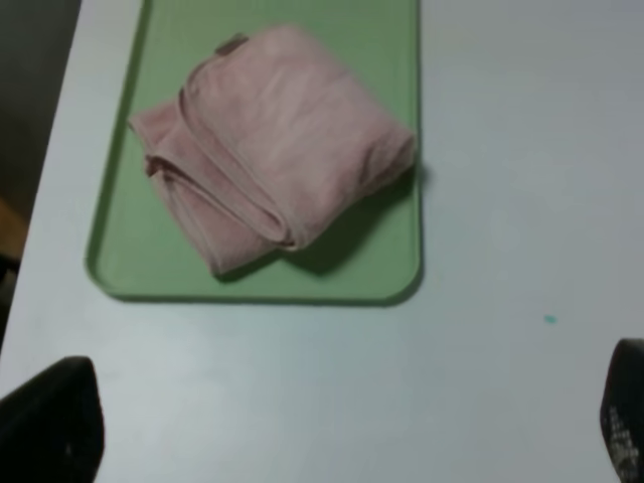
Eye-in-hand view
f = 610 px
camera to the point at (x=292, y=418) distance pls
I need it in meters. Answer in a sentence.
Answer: Along the camera's viewing axis, the point at (x=292, y=418) is 0.430 m out.
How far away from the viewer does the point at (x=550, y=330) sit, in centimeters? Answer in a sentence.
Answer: The distance between the lens and the point at (x=550, y=330) is 44.7 cm.
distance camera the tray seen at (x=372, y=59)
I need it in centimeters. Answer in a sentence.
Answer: The distance between the lens and the tray seen at (x=372, y=59) is 54.8 cm.
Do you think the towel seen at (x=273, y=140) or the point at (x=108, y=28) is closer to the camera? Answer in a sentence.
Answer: For the towel seen at (x=273, y=140) versus the point at (x=108, y=28), closer to the camera is the towel seen at (x=273, y=140).
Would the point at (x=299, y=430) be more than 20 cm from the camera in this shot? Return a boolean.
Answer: True
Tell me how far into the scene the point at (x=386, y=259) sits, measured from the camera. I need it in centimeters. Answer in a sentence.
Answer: The range from the camera to the point at (x=386, y=259) is 47.2 cm.
